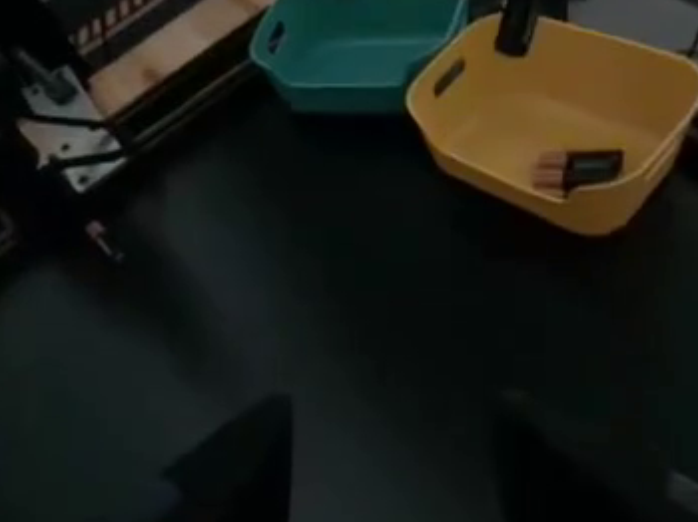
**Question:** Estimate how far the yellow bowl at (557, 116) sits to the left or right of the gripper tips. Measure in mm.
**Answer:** Should be 143 mm to the right.

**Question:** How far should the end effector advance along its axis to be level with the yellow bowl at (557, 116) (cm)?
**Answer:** I'd say 35.2 cm.

